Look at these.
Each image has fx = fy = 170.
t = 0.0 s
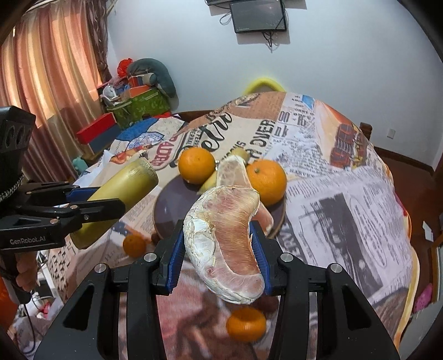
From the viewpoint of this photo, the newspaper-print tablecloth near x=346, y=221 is 7.7 inches away.
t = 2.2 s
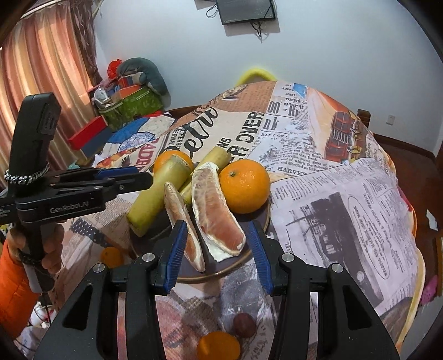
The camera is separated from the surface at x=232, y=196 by 7.3 inches.
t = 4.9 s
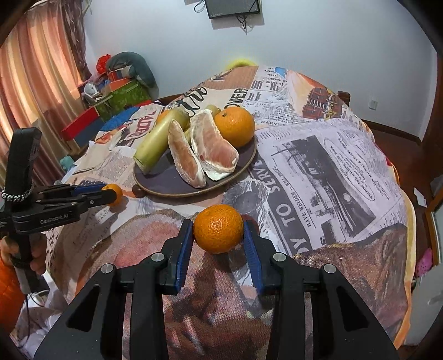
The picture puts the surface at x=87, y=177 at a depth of 11.0 inches.
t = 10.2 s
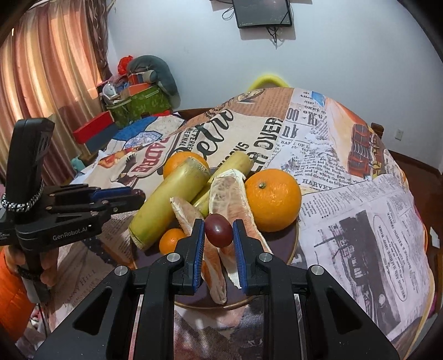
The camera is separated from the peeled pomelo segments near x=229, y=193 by 6.4 inches.
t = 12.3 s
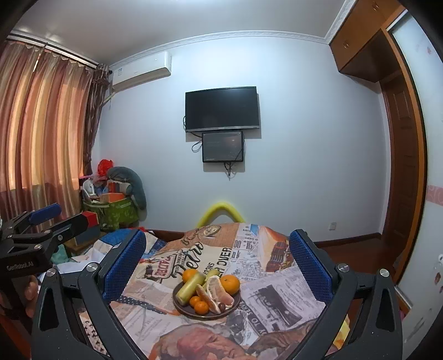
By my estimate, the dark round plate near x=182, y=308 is 14.1 inches from the camera.
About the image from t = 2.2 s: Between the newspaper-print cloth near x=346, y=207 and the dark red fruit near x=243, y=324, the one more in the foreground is the dark red fruit.
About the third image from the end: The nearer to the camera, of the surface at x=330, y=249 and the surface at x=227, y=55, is the surface at x=330, y=249.
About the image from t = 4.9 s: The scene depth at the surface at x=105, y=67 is 48.1 inches.
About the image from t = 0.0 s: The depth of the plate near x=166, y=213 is 9.8 inches.
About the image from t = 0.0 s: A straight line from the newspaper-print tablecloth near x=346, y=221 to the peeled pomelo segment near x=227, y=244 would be 8.5 inches long.
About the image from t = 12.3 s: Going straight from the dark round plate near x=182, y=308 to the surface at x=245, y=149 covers 58.2 inches.
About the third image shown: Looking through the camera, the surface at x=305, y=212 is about 6.4 inches away.
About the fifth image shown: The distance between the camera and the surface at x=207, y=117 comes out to 62.0 inches.
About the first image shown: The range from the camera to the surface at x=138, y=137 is 35.9 inches.
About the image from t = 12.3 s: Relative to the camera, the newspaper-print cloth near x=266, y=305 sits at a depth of 14.6 inches.
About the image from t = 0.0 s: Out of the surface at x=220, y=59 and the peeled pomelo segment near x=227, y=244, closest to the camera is the peeled pomelo segment near x=227, y=244.
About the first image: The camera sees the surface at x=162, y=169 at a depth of 13.2 inches.
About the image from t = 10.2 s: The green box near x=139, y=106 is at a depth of 50.4 inches.
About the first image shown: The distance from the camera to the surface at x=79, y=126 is 50.5 inches.
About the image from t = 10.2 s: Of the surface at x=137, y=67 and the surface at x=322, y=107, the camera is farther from the surface at x=137, y=67.
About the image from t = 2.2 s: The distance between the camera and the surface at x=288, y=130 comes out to 14.2 inches.
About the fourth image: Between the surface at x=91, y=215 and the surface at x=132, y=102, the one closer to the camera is the surface at x=91, y=215.
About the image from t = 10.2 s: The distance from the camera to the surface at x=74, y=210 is 4.3 inches.
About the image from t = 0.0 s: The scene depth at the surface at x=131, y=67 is 50.6 inches.
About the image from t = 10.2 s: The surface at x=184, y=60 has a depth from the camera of 48.7 inches.
